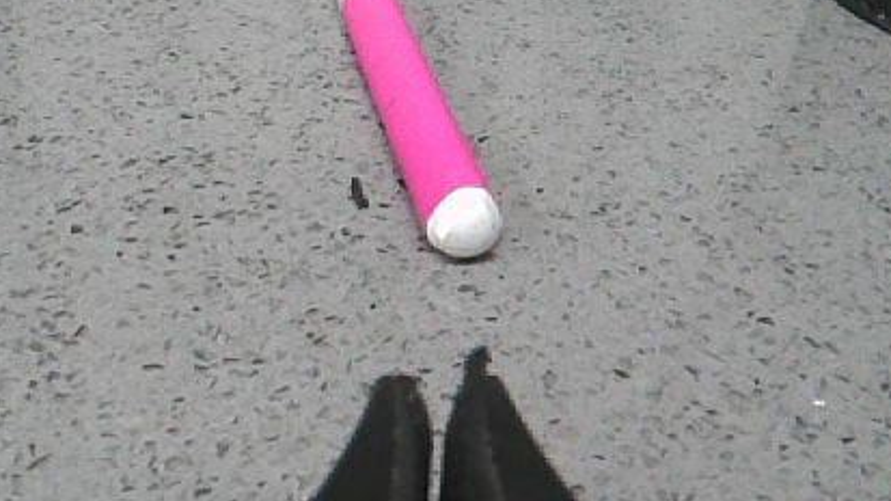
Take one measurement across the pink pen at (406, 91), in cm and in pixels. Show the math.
Actual size ≈ 1.5 cm
Edge pixels: (375, 105), (437, 78)
Size in pixels = √((437 - 375)² + (105 - 78)²) = 68 px
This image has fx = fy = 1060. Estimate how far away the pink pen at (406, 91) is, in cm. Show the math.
Depth = focal length · actual size / size in pixels = 1060 · 1.5 / 68 = 23.4 cm
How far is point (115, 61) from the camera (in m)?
0.260
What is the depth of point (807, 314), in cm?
20.6
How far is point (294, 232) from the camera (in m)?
0.213
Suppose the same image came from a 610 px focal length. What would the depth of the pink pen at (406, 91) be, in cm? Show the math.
Depth = focal length · actual size / size in pixels = 610 · 1.5 / 68 = 13.5 cm
